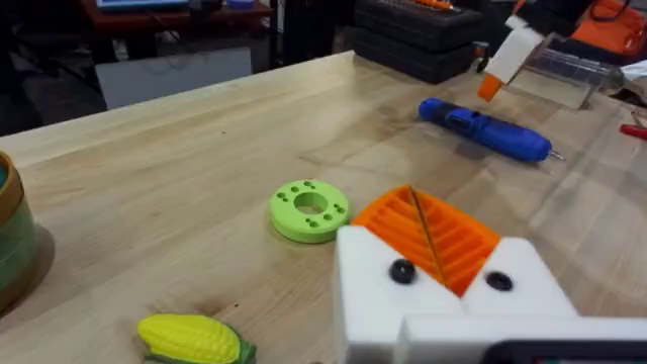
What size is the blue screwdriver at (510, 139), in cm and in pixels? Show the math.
Actual size ≈ 23.9 cm
Edge pixels: (418, 109), (563, 157)
Size in pixels = √((563 - 418)² + (157 - 109)²) = 153 px
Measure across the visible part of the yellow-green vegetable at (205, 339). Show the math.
Actual size ≈ 7.4 cm
Edge pixels: (143, 339), (241, 339)
Size in pixels = 241 - 143 = 98 px
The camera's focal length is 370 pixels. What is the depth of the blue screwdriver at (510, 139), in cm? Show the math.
Depth = focal length · actual size / size in pixels = 370 · 23.9 / 153 = 57.8 cm
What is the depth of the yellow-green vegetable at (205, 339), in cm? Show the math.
Depth = focal length · actual size / size in pixels = 370 · 7.4 / 98 = 27.9 cm
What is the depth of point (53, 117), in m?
1.983
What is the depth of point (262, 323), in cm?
31.3
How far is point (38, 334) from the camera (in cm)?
28.7
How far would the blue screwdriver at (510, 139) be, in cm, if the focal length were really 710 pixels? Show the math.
Depth = focal length · actual size / size in pixels = 710 · 23.9 / 153 = 110.9 cm
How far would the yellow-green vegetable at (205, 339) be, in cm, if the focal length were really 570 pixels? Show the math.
Depth = focal length · actual size / size in pixels = 570 · 7.4 / 98 = 43.0 cm
